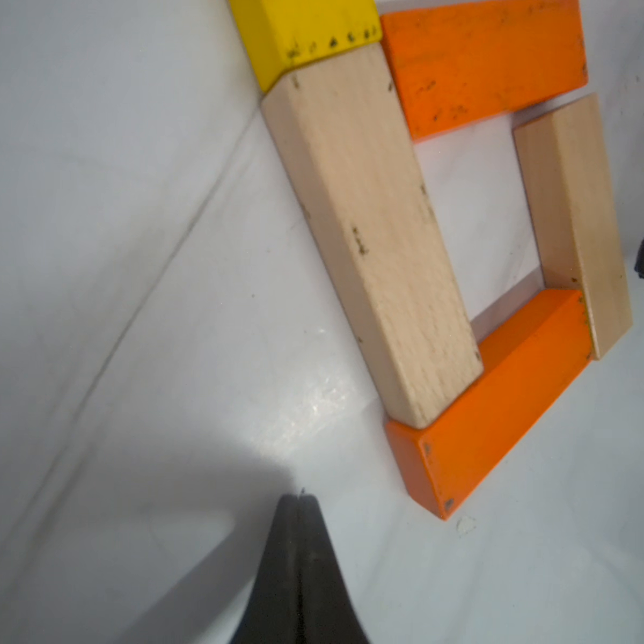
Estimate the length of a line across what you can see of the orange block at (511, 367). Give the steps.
Actual span ≈ 9.0 cm
Opposite edges: (405, 483), (580, 293)
Span in pixels = √((580 − 405)² + (483 − 293)²) = 258 px
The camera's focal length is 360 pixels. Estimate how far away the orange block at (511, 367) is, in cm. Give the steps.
Depth = focal length × actual span / span in pixels = 360 × 9.0 / 258 = 12.6 cm
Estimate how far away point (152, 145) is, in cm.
7.5
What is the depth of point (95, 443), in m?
0.07
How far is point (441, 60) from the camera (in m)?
0.09
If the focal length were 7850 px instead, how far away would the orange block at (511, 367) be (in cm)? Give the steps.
Depth = focal length × actual span / span in pixels = 7850 × 9.0 / 258 = 273.8 cm
